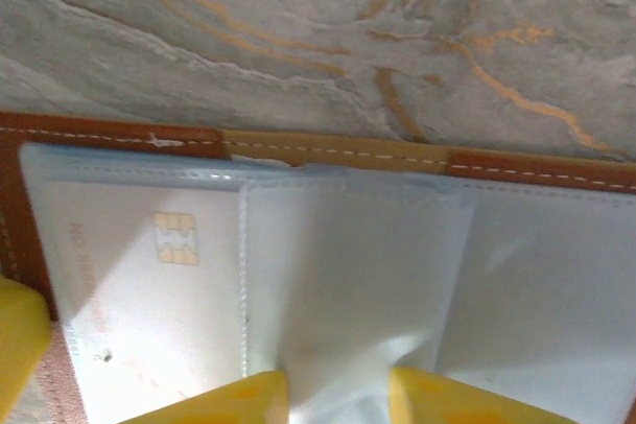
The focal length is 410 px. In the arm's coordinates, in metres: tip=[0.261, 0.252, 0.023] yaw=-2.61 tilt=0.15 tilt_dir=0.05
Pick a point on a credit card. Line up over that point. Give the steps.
Credit card: at (157, 297)
Going straight down, the gripper lands at: (342, 374)
Error right in the picture ~ -0.044 m
Error up in the picture ~ 0.019 m
Picture right, in the arm's axes = (cos(yaw), sin(yaw)) = (cos(-2.61), sin(-2.61)) = (-0.862, -0.507)
Picture up, in the arm's axes = (-sin(yaw), cos(yaw)) = (0.507, -0.862)
Move = error right * picture right + error up * picture up = -0.044 * (-0.862, -0.507) + 0.019 * (0.507, -0.862) = (0.048, 0.006) m
Goal = tip + move = (0.261, 0.252) + (0.048, 0.006) = (0.309, 0.258) m
Distance to move = sqrt(0.048**2 + 0.006**2) = 0.048 m
Lined up already (within 0.02 m)? 0.048 >= 0.02, so no
